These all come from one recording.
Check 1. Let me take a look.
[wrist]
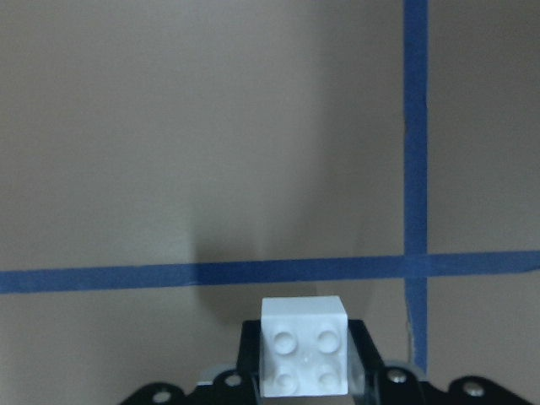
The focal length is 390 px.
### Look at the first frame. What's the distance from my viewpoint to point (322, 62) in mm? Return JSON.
{"value_mm": 162}

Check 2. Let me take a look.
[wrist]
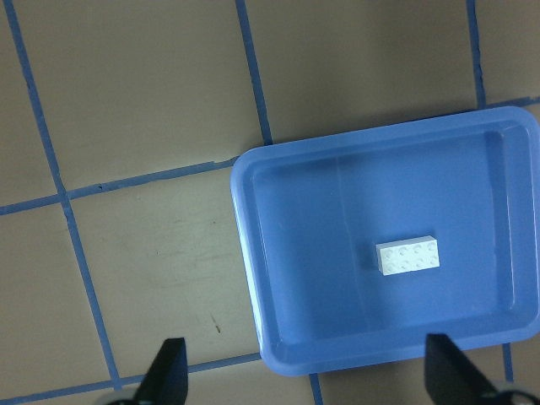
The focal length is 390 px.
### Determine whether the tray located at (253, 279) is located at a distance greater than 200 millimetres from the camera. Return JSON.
{"value": true}

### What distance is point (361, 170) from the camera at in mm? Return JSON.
{"value_mm": 446}

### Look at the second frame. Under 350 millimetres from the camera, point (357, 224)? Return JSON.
{"value": false}

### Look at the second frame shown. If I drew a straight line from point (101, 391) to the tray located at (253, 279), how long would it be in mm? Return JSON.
{"value_mm": 249}

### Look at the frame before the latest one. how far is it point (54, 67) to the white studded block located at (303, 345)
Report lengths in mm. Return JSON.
{"value_mm": 148}

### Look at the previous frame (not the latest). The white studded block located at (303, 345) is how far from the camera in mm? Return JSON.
{"value_mm": 142}

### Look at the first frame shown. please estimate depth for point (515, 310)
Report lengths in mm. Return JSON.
{"value_mm": 174}

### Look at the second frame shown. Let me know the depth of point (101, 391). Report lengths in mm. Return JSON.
{"value_mm": 489}

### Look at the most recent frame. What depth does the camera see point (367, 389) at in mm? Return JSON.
{"value_mm": 490}

